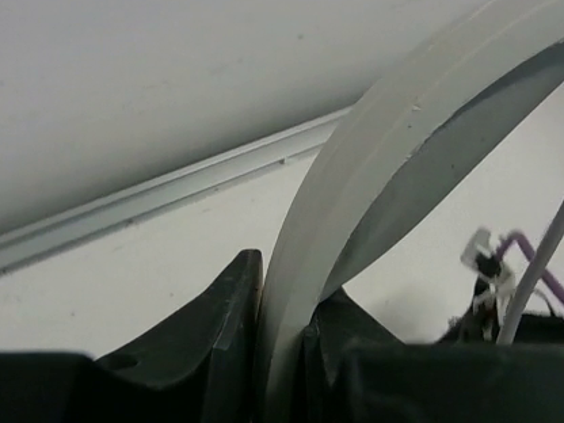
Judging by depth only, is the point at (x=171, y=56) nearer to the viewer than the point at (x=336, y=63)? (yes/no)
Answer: yes
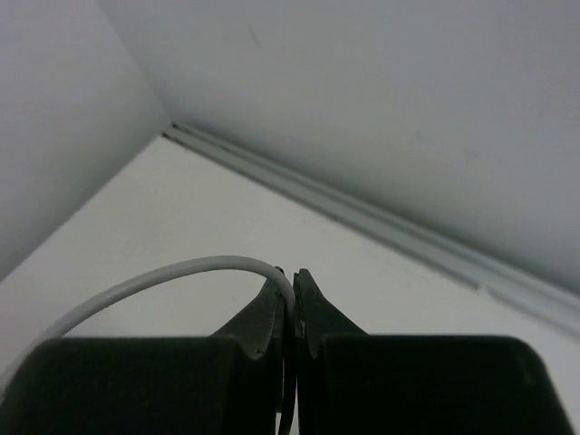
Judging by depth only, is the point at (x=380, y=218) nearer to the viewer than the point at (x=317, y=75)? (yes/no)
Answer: no
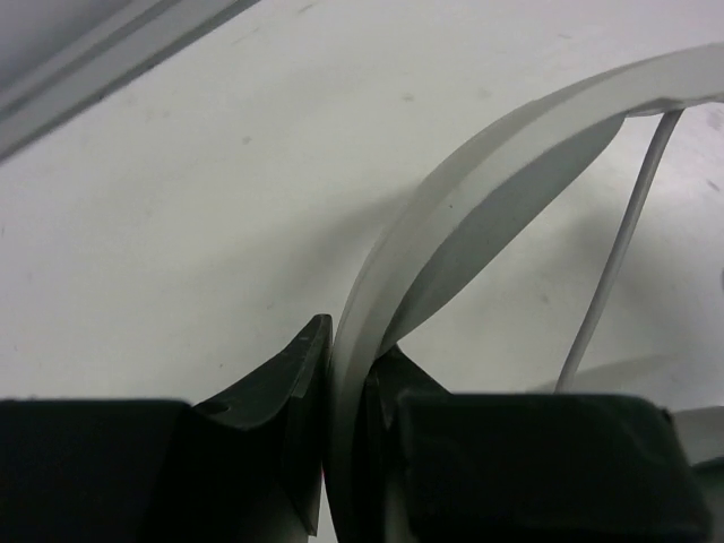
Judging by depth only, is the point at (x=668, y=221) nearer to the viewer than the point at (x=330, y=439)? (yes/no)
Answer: no
